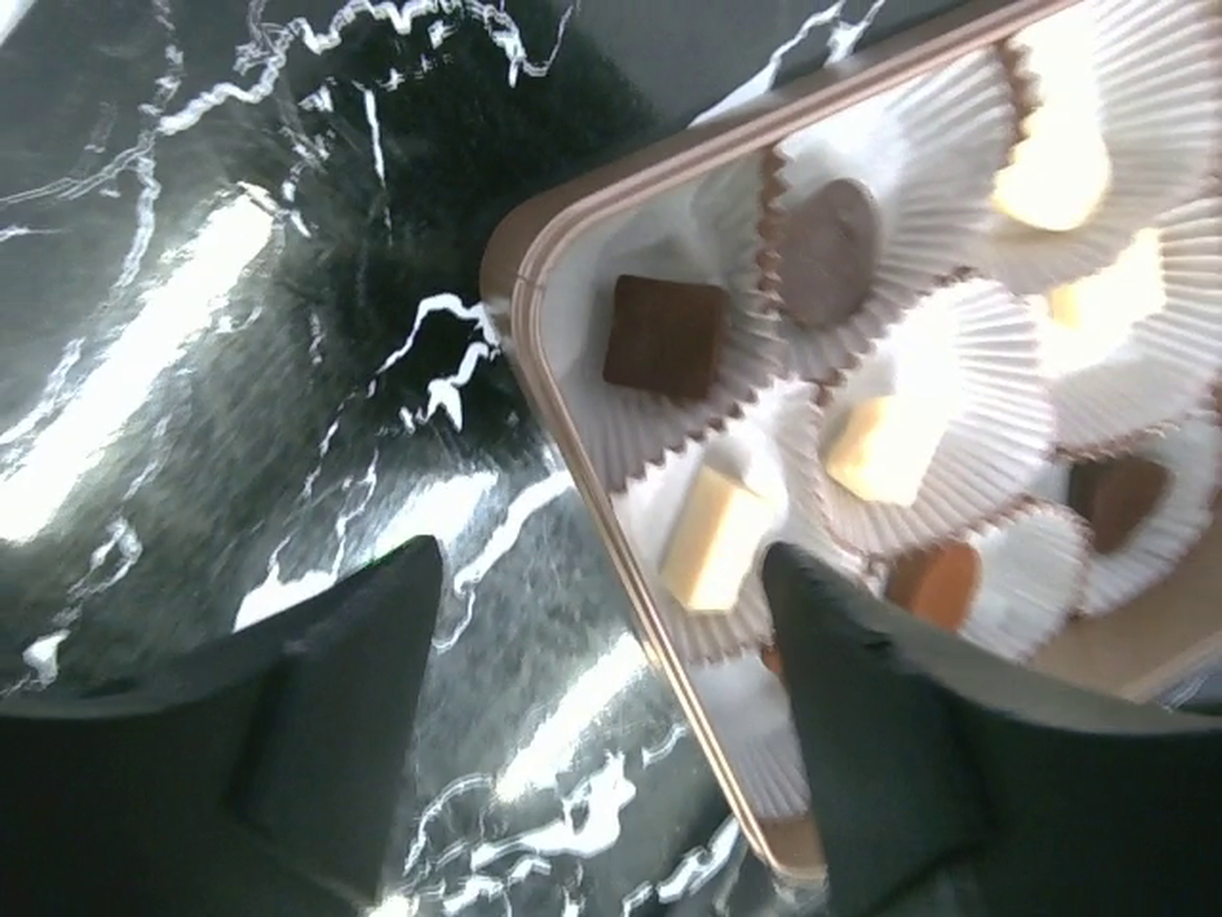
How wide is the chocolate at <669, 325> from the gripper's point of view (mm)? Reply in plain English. Maybe 28 mm.
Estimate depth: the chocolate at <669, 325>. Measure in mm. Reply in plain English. Looks like 186 mm.
